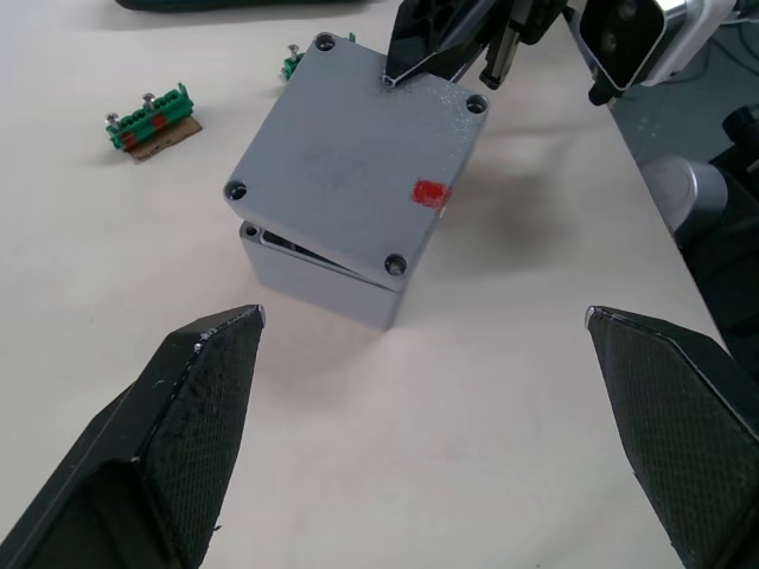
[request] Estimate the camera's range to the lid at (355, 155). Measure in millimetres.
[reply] approx. 169 millimetres
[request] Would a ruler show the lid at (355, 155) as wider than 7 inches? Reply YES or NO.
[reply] NO
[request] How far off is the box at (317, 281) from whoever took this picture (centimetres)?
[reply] approx. 19.4 centimetres
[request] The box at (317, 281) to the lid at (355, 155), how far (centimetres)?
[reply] approx. 5.5 centimetres
